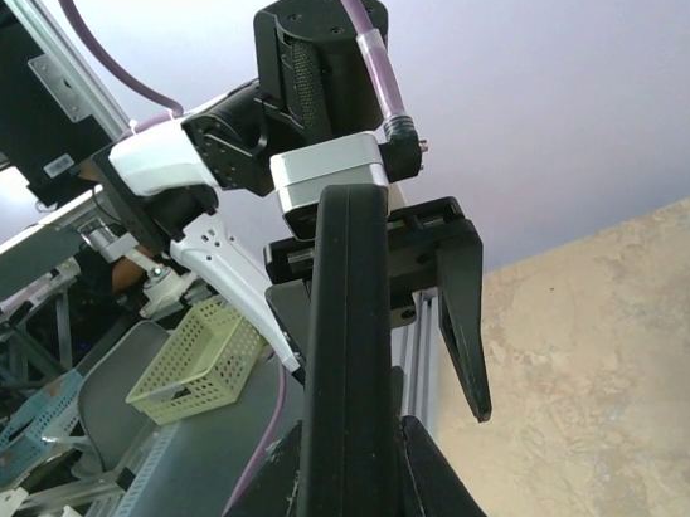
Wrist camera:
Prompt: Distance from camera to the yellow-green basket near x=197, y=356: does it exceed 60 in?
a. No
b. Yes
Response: a

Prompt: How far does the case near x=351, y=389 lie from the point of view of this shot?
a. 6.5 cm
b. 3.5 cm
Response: a

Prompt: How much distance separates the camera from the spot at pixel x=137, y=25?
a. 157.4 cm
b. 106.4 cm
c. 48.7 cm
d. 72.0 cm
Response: d

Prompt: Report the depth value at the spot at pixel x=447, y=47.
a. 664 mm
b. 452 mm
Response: a

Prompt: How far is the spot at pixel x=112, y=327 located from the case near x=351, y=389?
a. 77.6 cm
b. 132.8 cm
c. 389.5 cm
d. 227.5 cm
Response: c

